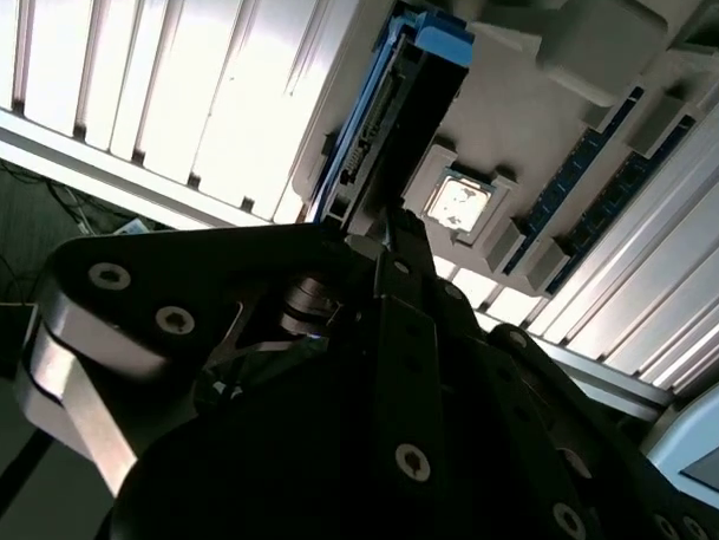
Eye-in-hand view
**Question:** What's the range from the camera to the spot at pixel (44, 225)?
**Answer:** Around 50.1 inches

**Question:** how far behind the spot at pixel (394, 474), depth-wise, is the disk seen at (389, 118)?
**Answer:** Around 3.4 inches

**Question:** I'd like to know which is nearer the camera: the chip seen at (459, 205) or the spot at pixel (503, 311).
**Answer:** The chip seen at (459, 205)

